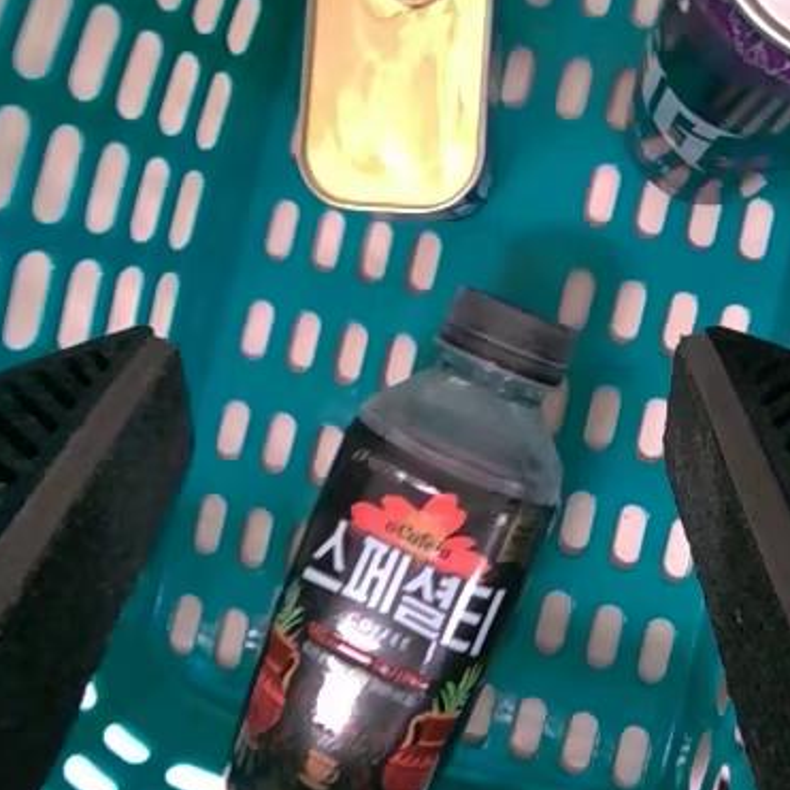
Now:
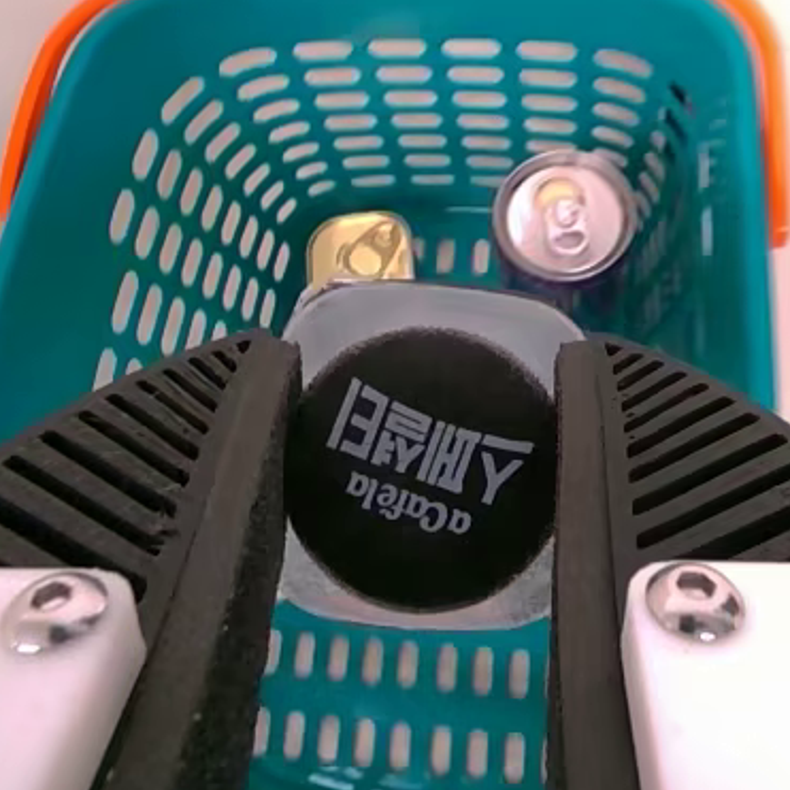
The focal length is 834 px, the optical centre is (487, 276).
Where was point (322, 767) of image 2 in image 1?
hidden
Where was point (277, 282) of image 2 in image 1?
out of view
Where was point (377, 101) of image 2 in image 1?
out of view
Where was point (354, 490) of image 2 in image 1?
moved
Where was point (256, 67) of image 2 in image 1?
out of view
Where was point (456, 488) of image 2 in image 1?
moved
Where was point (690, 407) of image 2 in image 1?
on the gripper
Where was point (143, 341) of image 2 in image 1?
out of view
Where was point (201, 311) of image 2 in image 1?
[108, 11]
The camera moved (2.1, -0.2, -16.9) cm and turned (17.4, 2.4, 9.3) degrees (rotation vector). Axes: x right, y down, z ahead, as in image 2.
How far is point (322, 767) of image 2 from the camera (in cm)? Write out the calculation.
In image 1: hidden, so can't triangulate
Depth ≈ 40.4 cm
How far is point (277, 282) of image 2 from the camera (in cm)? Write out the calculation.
In image 1: out of view, so can't triangulate
Depth ≈ 46.2 cm
